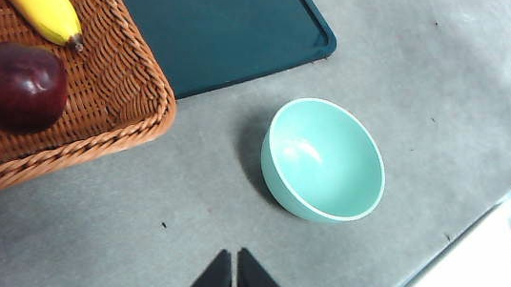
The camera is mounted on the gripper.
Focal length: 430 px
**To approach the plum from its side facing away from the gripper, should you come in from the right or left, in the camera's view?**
left

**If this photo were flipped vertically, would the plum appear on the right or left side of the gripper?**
left

